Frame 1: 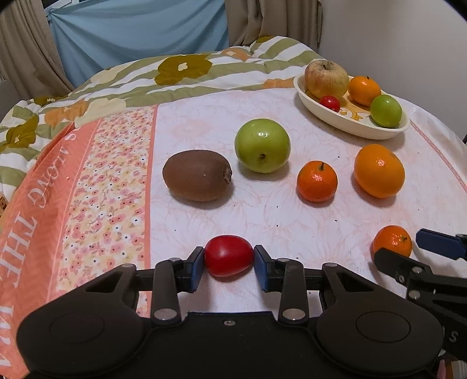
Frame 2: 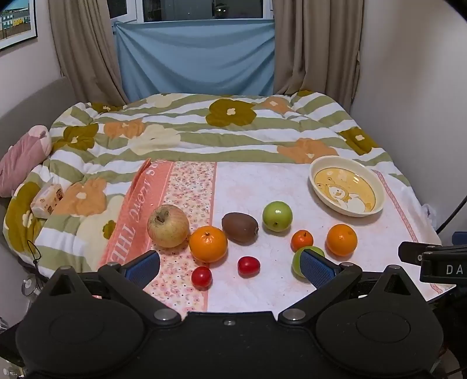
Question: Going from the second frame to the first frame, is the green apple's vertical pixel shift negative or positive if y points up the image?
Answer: positive

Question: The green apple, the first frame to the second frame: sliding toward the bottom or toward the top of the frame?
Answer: toward the bottom

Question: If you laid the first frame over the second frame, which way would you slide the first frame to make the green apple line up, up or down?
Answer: down

